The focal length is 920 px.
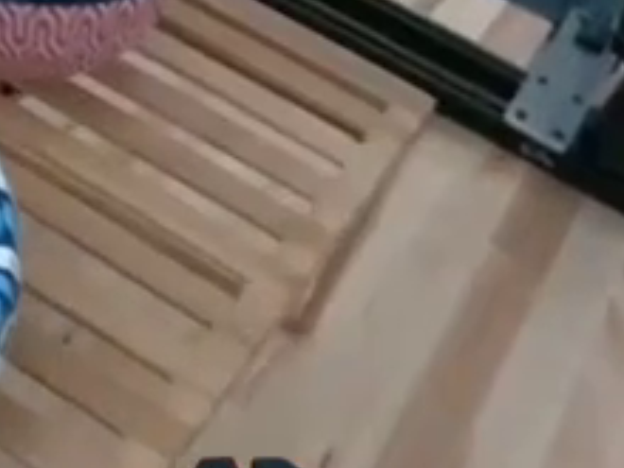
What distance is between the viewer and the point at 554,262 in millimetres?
660

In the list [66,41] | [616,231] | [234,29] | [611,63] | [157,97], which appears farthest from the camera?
[611,63]

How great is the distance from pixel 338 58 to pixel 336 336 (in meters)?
0.18

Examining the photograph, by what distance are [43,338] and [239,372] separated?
0.07m

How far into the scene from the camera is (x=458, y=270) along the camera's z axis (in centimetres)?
62.5

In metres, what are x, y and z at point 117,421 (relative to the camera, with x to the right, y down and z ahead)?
(-0.061, 0.058, 0.279)

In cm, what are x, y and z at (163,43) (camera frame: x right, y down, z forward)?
(-6.6, -8.3, 40.9)

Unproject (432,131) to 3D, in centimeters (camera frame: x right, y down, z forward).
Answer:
(8.5, -7.4, 71.5)

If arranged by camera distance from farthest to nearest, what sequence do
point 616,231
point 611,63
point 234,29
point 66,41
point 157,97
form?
point 611,63 > point 616,231 > point 234,29 > point 157,97 > point 66,41

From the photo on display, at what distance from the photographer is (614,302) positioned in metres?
0.65

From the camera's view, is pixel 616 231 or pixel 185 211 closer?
pixel 185 211

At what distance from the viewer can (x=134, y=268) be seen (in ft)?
1.05

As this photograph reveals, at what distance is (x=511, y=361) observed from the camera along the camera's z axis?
0.59 metres

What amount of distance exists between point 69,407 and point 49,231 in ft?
0.24

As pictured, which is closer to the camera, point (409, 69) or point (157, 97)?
point (157, 97)

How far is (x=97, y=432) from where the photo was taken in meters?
0.27

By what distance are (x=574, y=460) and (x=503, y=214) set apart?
0.19m

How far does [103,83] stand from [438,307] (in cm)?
29.3

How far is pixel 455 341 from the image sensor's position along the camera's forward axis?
58.3 centimetres

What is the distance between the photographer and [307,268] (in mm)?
347

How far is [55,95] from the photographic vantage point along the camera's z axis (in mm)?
366

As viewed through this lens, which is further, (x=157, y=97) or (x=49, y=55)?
(x=157, y=97)
